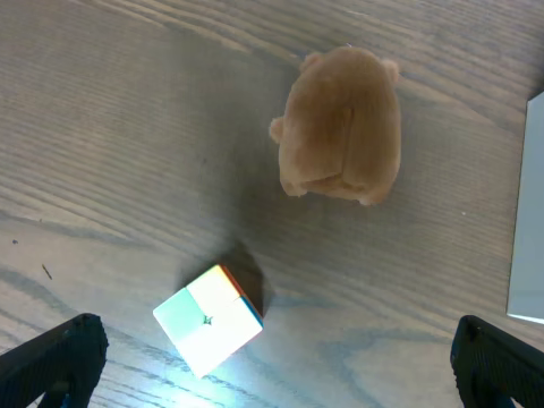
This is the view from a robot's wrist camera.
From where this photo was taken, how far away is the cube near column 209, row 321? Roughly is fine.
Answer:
Its depth is about 9 inches.
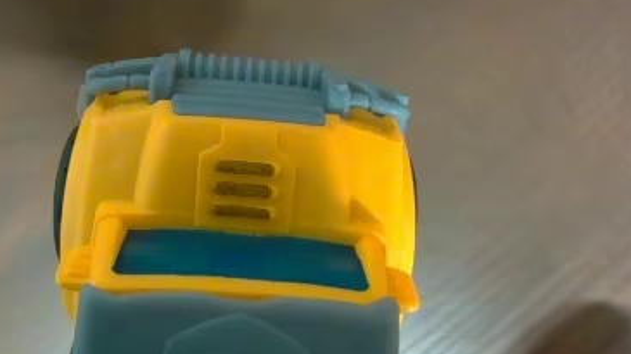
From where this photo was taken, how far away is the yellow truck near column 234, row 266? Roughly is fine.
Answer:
Its depth is about 3 inches.
